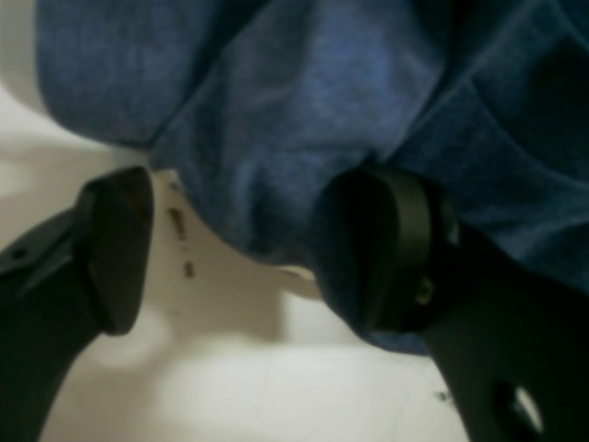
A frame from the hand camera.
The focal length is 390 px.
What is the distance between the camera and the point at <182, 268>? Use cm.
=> 11.7
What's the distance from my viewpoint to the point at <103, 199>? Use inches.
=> 3.1
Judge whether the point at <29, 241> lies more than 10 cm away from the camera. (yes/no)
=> No
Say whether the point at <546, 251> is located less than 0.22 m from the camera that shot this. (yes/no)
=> Yes
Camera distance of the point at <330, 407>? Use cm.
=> 13.0
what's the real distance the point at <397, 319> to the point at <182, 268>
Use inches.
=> 2.6
